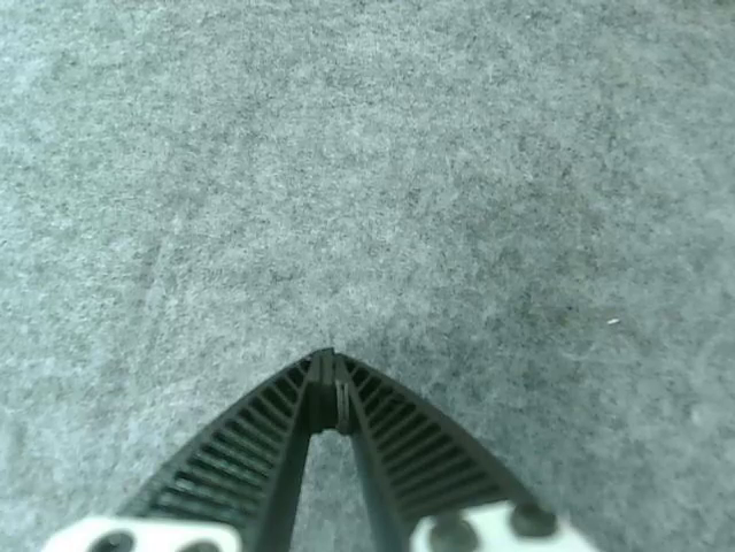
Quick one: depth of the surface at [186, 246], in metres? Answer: Approx. 0.171 metres.
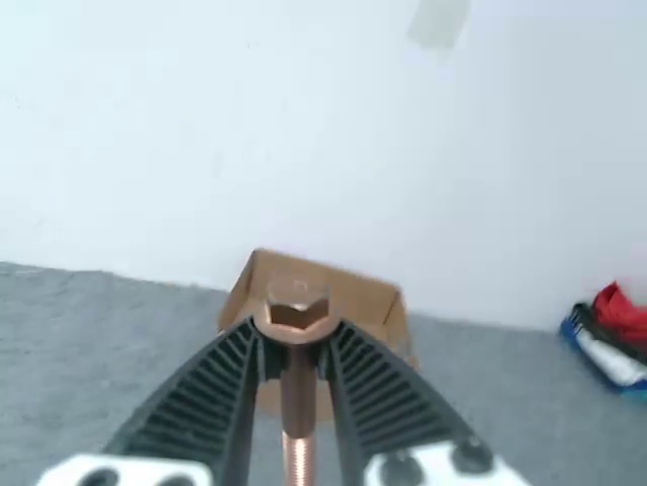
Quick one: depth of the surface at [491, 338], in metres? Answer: Approx. 0.656 metres.
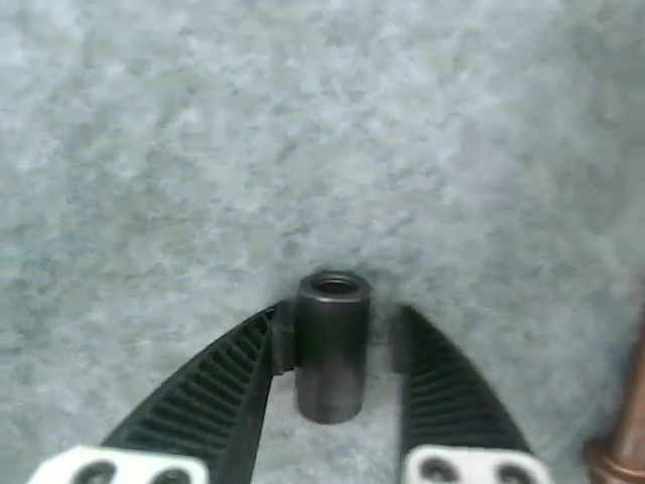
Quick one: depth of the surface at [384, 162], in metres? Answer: Approx. 0.104 metres.
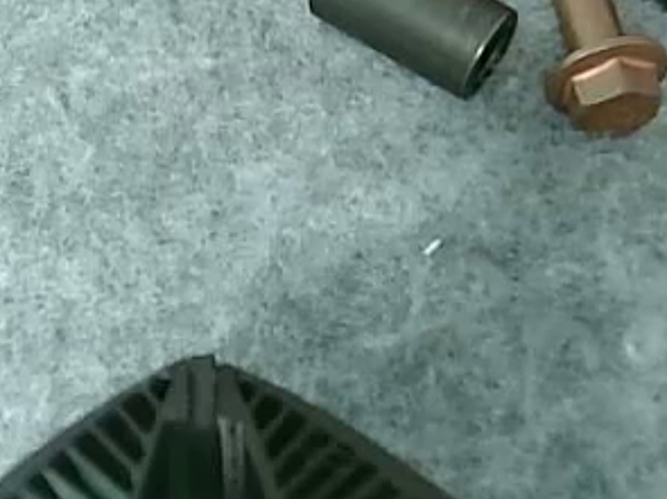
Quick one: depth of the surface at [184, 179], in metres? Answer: Approx. 0.185 metres.
